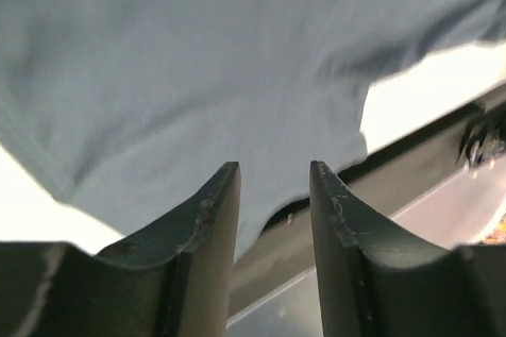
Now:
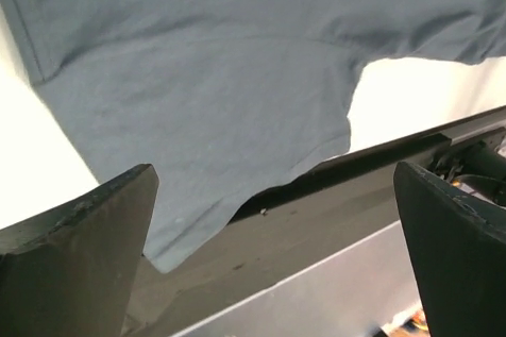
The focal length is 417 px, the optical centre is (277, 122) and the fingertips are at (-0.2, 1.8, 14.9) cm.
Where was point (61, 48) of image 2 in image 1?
[71, 168]
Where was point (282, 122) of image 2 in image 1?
[292, 152]
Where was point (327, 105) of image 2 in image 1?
[336, 126]
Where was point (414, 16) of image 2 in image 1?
[419, 22]
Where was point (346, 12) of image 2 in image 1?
[340, 46]
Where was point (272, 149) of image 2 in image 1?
[287, 173]
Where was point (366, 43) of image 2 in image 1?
[367, 68]
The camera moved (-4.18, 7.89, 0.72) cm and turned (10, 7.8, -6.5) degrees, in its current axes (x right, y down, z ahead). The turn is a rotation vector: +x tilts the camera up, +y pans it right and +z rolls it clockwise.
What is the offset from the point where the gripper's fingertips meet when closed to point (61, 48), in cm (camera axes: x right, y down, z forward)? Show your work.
In image 1: (71, 168)
Lens distortion: small
Corrected for the turn = (71, 168) rotated by (-10, -7.8, 6.5) degrees = (-22, 221)
Parallax in y = 221 - 48 = 173 px
Pixels from centre = 221 - 122 = 99 px
Depth = (focal length * move down - pixels from centre * move ahead) / parallax = (417 * 7.89 - 99 * 0.72) / 173 = (3290.13 - 71.28) / 173 = 3218.85 / 173 = 18.6 cm
Right of the camera ~ -9.8 cm
Down from the camera ~ -3.3 cm
Offset = (right, down, depth) - fingertips = (-9.8, -3.3, 18.6) - (-0.2, 1.8, 14.9) = (-9.6, -5.1, 3.7) cm
Between the fingers? no
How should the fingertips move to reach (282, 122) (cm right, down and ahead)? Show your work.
In image 1: (292, 152)
Lens distortion: small
Corrected for the turn = (292, 152) rotated by (-10, -7.8, 6.5) degrees = (227, 225)
Parallax in y = 225 - 122 = 103 px
Pixels from centre = 225 - 122 = 103 px
Depth = (focal length * move down - pixels from centre * move ahead) / parallax = (417 * 7.89 - 103 * 0.72) / 103 = (3290.13 - 74.16) / 103 = 3215.97 / 103 = 31.2 cm
Right of the camera = (x - centre x) * depth / focal length = (282 - 277) * 31.2 / 417 = 0.4 cm
Down from the camera = (y - centre y) * depth / focal length = (122 - 122) * 31.2 / 417 = 0.0 cm
Offset = (right, down, depth) - fingertips = (0.4, 0.0, 31.2) - (-0.2, 1.8, 14.9) = (0.6, -1.8, 16.3) cm
Between the fingers? no
